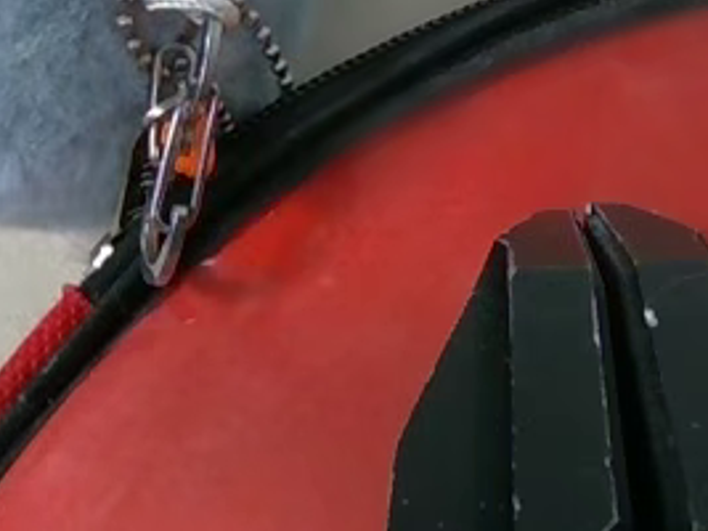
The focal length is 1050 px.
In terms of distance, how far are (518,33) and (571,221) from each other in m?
0.041

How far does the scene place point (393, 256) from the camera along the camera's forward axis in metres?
0.112

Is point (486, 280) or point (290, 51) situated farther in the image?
point (290, 51)

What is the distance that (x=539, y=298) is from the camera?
7.7 cm

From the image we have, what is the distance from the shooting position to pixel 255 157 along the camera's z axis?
0.395 feet

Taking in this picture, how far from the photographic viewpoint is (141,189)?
116mm

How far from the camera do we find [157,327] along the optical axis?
0.118 meters

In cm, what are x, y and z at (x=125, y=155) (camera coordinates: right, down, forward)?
(-2.5, -1.2, 11.7)

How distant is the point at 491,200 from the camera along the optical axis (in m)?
0.112

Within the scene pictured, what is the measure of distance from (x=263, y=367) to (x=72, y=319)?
2.4cm

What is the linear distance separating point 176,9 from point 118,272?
3.0 centimetres

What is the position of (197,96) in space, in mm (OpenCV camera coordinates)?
(-16, -18, 111)

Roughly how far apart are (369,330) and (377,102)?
2.9 cm

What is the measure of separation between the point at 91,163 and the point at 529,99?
0.049m

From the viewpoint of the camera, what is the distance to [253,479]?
0.107m

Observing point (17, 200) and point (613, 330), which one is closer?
point (613, 330)

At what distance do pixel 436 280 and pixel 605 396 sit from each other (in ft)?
0.138

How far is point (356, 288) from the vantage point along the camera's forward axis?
0.112m

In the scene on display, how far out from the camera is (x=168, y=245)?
0.376 feet

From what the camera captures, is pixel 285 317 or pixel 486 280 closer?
pixel 486 280

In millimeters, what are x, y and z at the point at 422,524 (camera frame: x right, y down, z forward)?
(4, 15, 65)
